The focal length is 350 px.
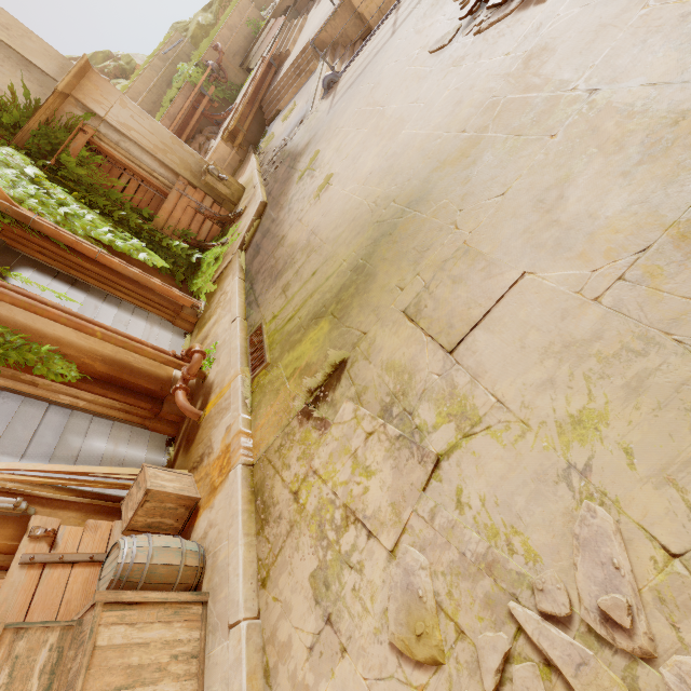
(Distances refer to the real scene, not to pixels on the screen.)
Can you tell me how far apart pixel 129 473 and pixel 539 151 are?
579 centimetres

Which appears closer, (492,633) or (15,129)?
(492,633)

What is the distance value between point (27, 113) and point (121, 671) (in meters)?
10.8

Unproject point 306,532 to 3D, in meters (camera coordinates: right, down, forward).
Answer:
(-0.35, 1.66, 3.06)

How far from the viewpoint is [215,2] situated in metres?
21.0

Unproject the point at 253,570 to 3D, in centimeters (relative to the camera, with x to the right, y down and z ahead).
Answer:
(-87, 212, 325)

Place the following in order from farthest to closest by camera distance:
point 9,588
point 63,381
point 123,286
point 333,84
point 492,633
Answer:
point 333,84
point 123,286
point 63,381
point 9,588
point 492,633

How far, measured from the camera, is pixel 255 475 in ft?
13.1

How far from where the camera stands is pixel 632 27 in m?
2.93

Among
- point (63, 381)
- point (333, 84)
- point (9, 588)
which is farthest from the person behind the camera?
point (333, 84)

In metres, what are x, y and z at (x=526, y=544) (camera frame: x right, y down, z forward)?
(0.99, 1.09, 1.90)

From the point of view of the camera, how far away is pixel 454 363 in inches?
108

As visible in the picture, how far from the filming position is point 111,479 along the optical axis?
15.5ft

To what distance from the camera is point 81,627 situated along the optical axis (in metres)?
2.81

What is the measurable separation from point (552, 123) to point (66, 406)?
22.2 ft

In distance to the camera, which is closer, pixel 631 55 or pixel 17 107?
pixel 631 55

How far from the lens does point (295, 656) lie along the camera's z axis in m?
2.60

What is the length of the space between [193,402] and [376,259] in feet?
13.2

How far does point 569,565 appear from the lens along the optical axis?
173 centimetres

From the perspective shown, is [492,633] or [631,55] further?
[631,55]

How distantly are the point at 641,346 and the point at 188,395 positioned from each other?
6.07 metres

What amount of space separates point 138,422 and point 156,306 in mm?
3096

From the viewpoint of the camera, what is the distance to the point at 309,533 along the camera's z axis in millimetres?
3025
